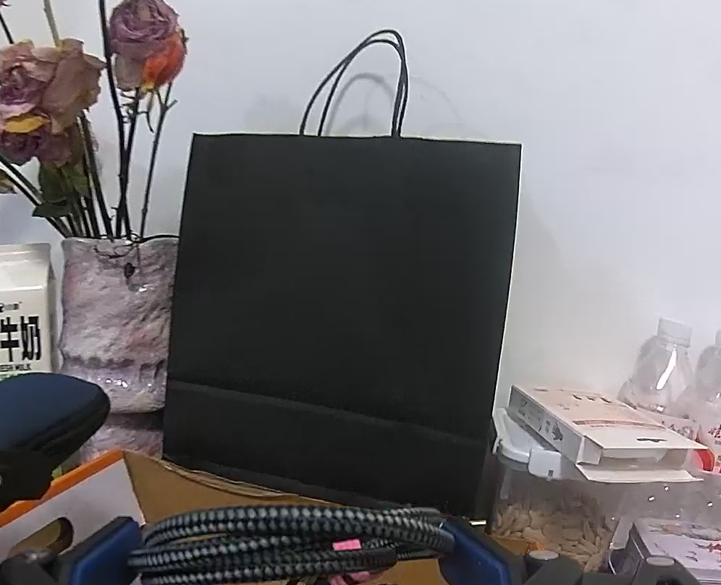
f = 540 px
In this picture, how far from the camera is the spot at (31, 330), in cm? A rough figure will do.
about 39 centimetres
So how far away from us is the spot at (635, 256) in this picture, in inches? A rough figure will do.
about 17 inches
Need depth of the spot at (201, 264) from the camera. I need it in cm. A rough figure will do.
about 40 centimetres
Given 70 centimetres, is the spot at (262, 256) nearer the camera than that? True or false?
true
